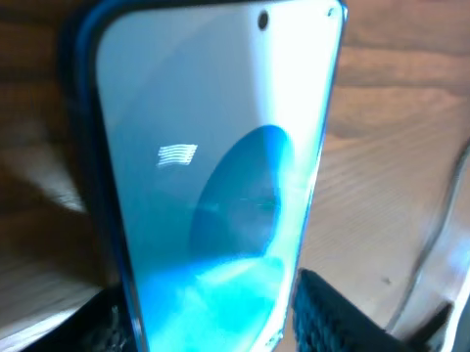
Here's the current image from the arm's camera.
(1) What distance is the phone at 198,77 from the robot's fingertips, in inches?
Solution: 2.4 in
